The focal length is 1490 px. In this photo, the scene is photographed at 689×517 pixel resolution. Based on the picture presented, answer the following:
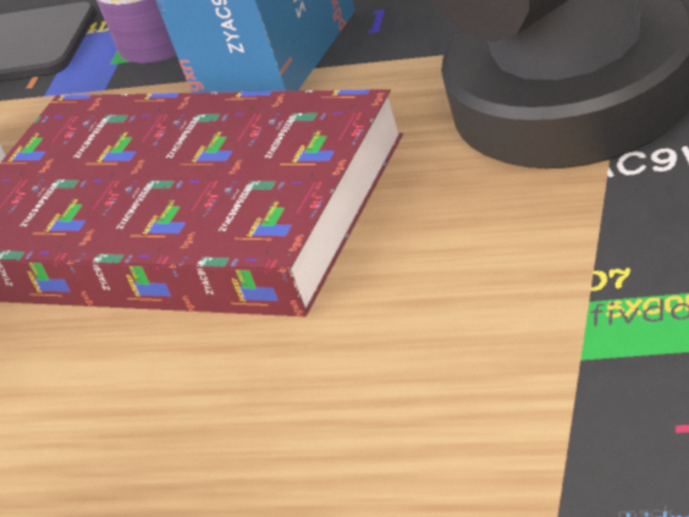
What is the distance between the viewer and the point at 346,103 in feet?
2.41

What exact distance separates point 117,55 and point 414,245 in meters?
0.30

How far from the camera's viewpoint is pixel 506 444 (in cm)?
56.6

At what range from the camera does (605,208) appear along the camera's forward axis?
26.05 inches

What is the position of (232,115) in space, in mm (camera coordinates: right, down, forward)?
(-56, -72, 753)

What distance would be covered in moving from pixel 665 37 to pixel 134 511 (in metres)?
0.32

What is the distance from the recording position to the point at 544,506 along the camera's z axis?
0.54 meters

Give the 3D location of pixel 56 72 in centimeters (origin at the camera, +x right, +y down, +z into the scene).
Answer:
(-17.2, -11.1, 89.8)

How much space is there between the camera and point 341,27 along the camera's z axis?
0.85 m

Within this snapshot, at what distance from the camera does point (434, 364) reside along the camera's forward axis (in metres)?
0.61

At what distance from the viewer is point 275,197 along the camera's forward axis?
68.7 cm

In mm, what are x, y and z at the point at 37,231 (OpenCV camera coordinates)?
(-146, -13, 717)

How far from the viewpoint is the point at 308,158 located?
0.70m

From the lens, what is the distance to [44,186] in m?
0.75
